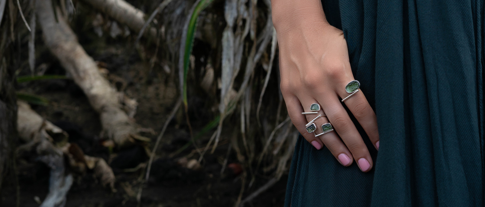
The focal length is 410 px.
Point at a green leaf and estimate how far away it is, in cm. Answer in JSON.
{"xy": [39, 78], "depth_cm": 92.7}
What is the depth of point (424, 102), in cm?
29.8
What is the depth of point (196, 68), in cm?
81.9
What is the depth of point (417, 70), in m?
0.300
